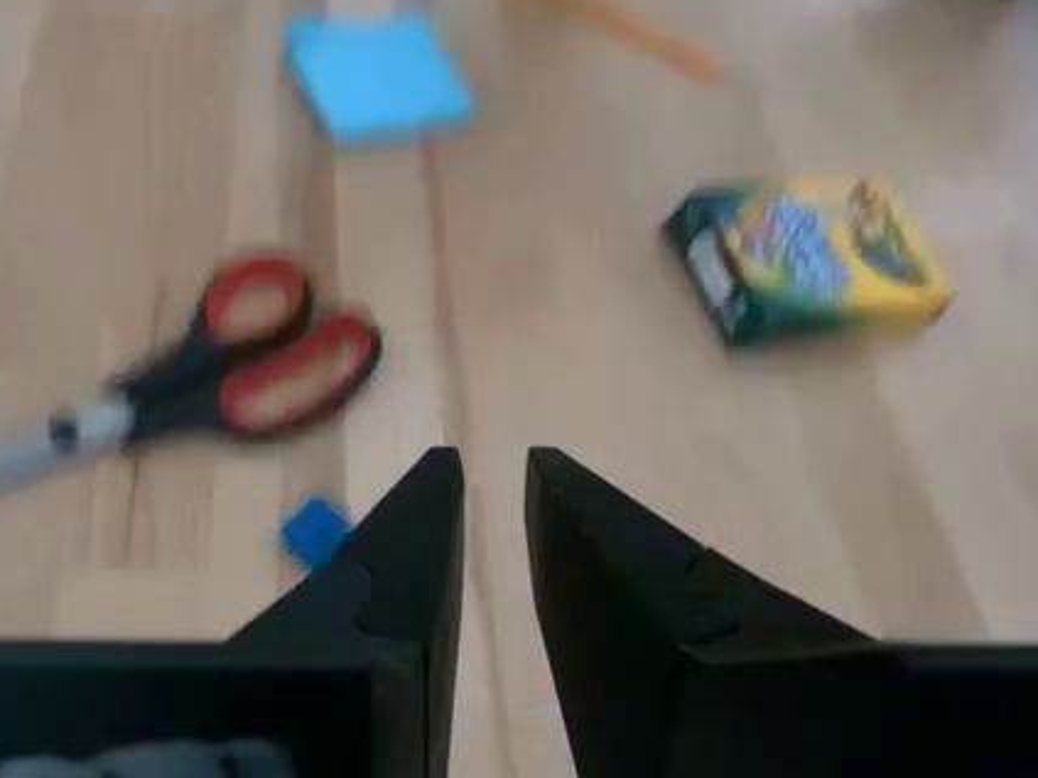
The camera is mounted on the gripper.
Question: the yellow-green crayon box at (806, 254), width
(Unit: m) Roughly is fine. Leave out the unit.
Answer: 0.11

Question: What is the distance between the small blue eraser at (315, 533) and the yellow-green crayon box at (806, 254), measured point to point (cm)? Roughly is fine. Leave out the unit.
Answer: 24

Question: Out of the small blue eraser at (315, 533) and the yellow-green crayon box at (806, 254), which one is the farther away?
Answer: yellow-green crayon box

